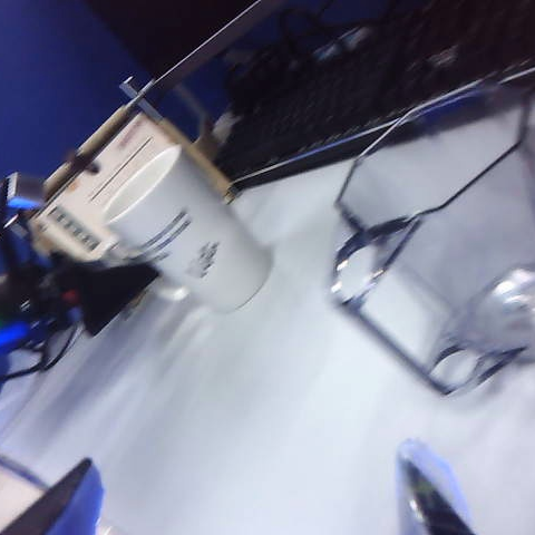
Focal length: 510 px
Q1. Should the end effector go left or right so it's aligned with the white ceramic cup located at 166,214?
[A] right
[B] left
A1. [B] left

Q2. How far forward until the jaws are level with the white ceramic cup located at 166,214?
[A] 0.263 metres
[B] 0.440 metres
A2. [A] 0.263 metres

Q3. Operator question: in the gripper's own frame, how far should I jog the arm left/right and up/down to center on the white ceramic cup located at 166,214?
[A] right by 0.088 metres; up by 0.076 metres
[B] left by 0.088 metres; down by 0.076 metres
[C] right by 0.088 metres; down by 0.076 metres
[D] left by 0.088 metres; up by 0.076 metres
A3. [B] left by 0.088 metres; down by 0.076 metres

